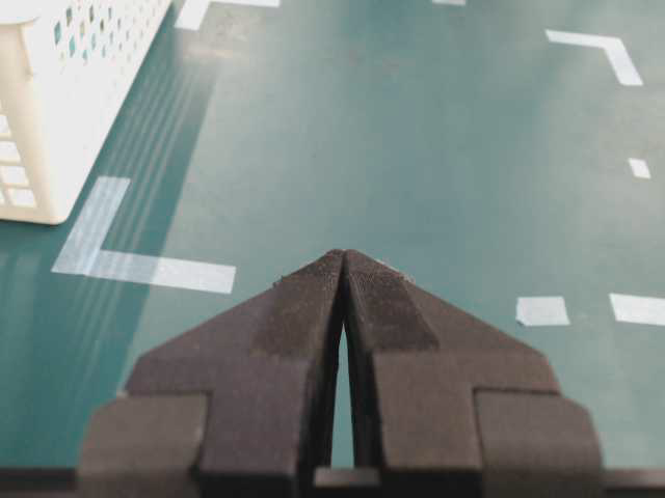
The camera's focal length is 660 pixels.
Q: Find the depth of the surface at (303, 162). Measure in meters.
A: 0.410
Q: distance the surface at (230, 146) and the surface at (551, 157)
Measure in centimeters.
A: 21.2
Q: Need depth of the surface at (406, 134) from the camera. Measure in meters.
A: 0.442
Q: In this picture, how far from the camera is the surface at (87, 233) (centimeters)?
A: 35.0
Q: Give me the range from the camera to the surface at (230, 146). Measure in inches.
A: 16.3
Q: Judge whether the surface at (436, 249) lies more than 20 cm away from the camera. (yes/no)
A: Yes.
